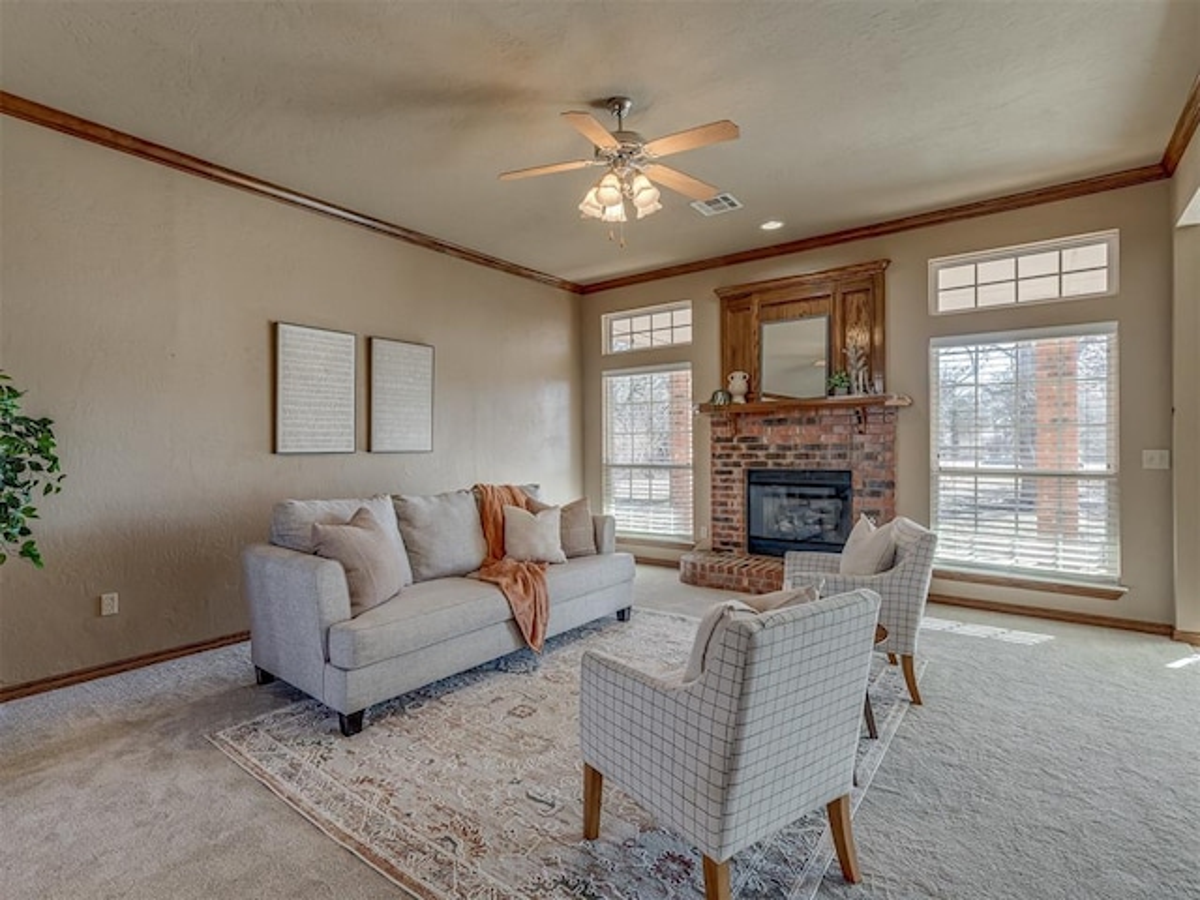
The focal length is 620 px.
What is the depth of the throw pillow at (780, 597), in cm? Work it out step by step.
Edge pixels: (746, 606), (819, 592)
Physical size ≈ 20.6 cm
Size in the image = √((819 − 746)² + (606 − 592)²) = 74 px
Depth = focal length × physical size / size in the image = 620 × 20.6 / 74 = 172.6 cm
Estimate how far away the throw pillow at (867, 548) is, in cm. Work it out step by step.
Edge pixels: (864, 514), (864, 576)
Physical size ≈ 30.9 cm
Size in the image = 576 − 514 = 62 px
Depth = focal length × physical size / size in the image = 620 × 30.9 / 62 = 309.0 cm
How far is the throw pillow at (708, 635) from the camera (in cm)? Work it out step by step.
Edge pixels: (746, 604), (680, 681)
Physical size ≈ 25.7 cm
Size in the image = √((746 − 680)² + (681 − 604)²) = 101 px
Depth = focal length × physical size / size in the image = 620 × 25.7 / 101 = 157.8 cm
